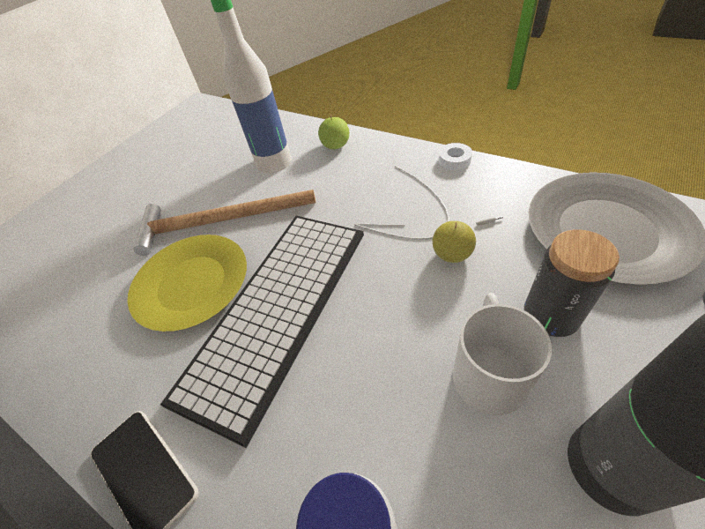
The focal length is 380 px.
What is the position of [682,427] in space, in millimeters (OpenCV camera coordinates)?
(208, 102, 242)

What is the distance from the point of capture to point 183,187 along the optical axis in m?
0.794

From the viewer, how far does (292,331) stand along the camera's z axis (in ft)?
1.719

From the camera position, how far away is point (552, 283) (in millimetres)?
428

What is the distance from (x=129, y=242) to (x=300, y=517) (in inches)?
23.42

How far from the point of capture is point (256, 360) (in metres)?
0.503

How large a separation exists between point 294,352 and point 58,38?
80.6cm

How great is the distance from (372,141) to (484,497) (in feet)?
2.173

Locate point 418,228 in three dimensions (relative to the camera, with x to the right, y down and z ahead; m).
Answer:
(0.110, -0.060, 0.641)

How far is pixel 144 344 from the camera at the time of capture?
1.838 feet

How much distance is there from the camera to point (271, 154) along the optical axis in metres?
0.757

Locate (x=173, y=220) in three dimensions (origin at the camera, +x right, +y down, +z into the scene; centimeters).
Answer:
(-32.3, -7.9, 69.2)

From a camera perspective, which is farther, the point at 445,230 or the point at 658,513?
the point at 445,230

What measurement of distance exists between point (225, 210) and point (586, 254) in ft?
1.847

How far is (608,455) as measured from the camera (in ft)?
1.070

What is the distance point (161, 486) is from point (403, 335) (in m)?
0.332

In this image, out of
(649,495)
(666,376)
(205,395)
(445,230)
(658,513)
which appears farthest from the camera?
(445,230)

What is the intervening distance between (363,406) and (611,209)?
19.62 inches

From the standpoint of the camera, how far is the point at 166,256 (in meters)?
0.653

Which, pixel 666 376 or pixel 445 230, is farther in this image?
pixel 445 230

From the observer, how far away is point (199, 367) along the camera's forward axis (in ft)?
1.662

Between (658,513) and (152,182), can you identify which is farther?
(152,182)

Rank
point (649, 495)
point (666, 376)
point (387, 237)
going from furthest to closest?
point (387, 237) > point (649, 495) > point (666, 376)
